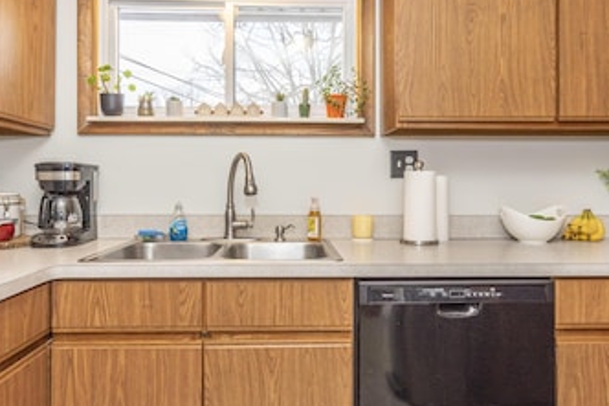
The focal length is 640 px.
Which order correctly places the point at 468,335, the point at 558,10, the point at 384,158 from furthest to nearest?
the point at 384,158, the point at 558,10, the point at 468,335

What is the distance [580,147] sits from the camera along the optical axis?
265cm

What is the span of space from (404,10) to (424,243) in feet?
2.78

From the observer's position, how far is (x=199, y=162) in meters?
2.68

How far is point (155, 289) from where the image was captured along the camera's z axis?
1.91 m

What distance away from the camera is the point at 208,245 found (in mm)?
2517

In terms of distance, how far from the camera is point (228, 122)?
2634mm

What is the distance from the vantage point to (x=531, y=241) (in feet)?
7.92

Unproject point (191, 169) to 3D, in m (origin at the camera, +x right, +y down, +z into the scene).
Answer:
(-0.46, -0.13, 2.68)

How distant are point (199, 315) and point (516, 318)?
0.95 meters

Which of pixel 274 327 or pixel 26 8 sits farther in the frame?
pixel 26 8

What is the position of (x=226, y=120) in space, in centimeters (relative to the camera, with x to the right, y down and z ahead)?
(-31, -33, 262)

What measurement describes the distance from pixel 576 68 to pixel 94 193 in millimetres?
1893

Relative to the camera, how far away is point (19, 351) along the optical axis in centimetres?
173

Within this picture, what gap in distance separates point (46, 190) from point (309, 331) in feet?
3.82

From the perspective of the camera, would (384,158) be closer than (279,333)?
No

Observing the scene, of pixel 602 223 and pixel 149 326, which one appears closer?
pixel 149 326

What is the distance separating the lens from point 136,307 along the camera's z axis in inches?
75.4

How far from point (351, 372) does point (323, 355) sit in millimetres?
96

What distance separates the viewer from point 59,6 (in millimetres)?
2699

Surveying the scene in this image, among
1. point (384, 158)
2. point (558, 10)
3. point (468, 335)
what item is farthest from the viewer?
point (384, 158)

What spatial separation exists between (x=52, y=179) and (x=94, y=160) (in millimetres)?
317

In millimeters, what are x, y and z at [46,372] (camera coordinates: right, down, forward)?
(-739, 489, 1900)
